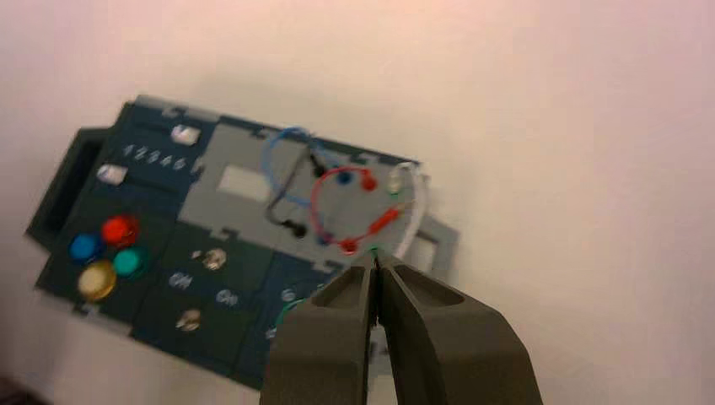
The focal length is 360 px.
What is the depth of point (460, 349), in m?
0.072
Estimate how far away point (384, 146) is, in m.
0.413
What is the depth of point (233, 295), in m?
0.304
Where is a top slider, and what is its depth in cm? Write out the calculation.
Location: (184, 134)
Edges: (171, 131), (197, 138)
Span in pixels = √((197 - 171)² + (138 - 131)²) = 27 px
True span ≈ 2.4 cm
Depth = focal length · true span / span in pixels = 360 · 2.4 / 27 = 32.0 cm
